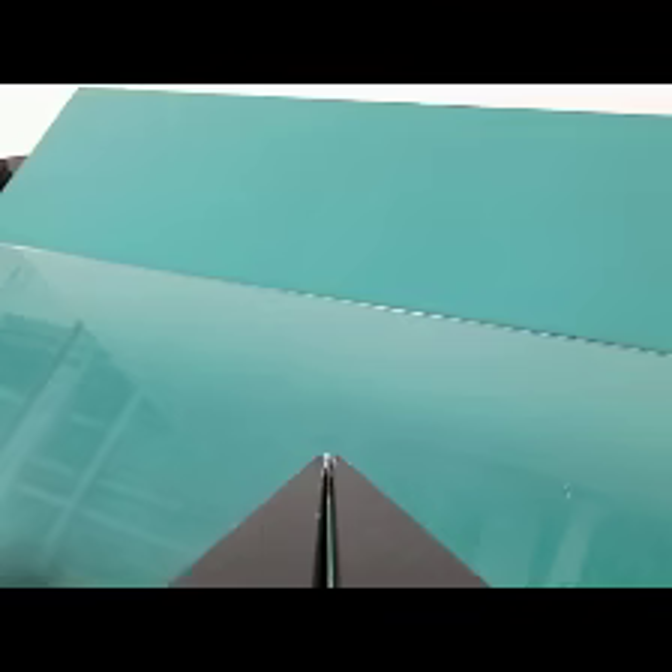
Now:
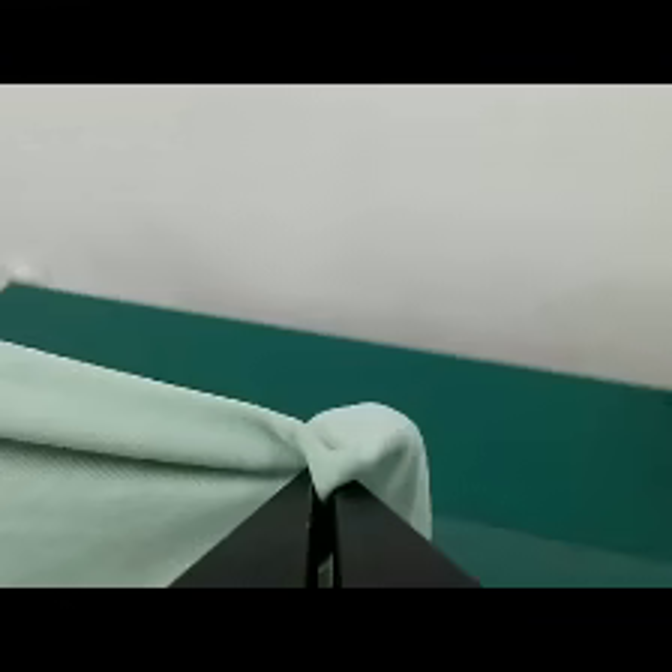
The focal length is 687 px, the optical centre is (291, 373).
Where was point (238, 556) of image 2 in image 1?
on the gripper
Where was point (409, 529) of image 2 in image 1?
on the gripper
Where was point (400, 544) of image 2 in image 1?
on the gripper
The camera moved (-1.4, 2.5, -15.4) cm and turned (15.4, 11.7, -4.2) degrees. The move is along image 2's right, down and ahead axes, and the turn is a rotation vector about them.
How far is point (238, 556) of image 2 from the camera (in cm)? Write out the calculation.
Match in image 1: it moves with the camera, so can't triangulate
Estimated depth: about 11.4 cm
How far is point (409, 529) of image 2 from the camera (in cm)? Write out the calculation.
Match in image 1: it moves with the camera, so can't triangulate
Estimated depth: about 12.9 cm
